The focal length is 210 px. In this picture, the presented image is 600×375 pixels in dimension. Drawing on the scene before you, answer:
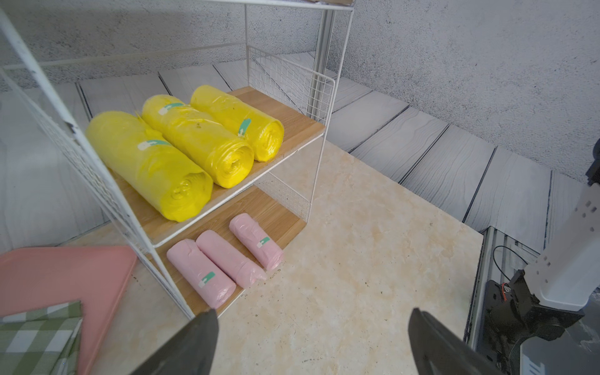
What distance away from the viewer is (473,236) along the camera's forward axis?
24.26 inches

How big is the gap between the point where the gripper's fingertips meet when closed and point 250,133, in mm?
206

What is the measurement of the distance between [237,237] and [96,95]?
0.338m

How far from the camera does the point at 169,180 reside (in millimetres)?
177

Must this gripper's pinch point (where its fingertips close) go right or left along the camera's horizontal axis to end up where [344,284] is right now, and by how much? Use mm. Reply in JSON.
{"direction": "right", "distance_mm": 79}

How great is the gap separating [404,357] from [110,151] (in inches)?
19.98

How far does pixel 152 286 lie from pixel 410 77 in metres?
0.786

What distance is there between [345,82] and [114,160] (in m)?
0.697

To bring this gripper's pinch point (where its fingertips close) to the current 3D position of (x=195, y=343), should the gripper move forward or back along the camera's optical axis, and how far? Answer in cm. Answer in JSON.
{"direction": "back", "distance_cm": 2.1}

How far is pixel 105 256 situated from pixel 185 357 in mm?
481

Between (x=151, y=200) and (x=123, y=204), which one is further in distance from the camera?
(x=151, y=200)

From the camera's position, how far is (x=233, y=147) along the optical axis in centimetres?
21.8

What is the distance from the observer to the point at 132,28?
35.6cm

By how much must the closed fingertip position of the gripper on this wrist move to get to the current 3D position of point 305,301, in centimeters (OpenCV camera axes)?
(-0.3, 13.8, 31.7)

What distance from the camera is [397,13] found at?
1.838 ft

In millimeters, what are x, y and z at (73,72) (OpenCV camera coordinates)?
(-367, -186, 330)

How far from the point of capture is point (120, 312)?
35.0 cm

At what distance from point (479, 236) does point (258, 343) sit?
0.662 m

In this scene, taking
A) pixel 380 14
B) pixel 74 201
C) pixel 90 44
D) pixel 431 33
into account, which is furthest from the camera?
pixel 380 14

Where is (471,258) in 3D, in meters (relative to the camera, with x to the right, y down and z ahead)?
(0.434, 0.147, 0.558)

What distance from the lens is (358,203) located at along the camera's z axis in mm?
619

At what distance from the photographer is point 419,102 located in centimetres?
62.1

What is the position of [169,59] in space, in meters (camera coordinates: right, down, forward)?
(-0.275, -0.260, 0.420)

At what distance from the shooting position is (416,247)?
0.550 meters

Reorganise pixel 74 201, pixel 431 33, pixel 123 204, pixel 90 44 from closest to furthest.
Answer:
pixel 123 204, pixel 90 44, pixel 74 201, pixel 431 33

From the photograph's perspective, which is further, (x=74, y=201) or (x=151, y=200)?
(x=74, y=201)

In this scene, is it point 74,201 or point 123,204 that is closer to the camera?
point 123,204
